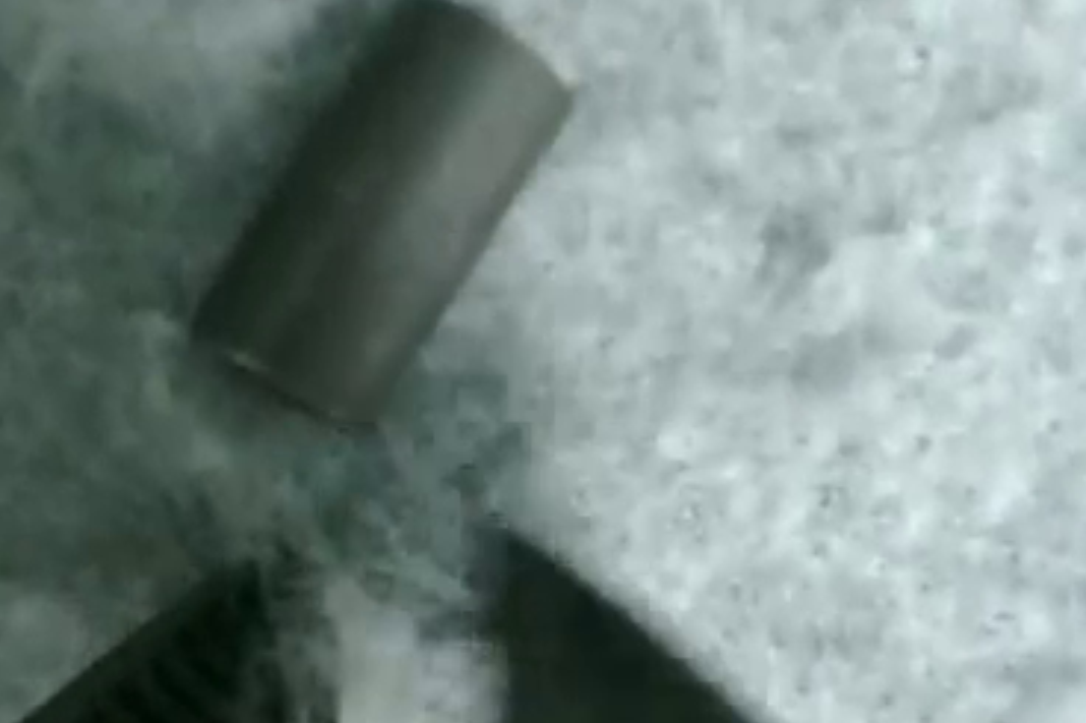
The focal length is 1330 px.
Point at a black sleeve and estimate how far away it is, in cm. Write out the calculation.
Position in the image: (385, 202)
Opposite edges: (265, 391), (497, 25)
Span in the image = √((497 - 265)² + (391 - 25)²) = 433 px
Physical span ≈ 3.5 cm
Depth = focal length × physical span / span in the image = 1330 × 3.5 / 433 = 10.8 cm
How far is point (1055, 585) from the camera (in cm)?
13.2
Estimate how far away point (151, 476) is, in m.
0.116
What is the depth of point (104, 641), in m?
0.116
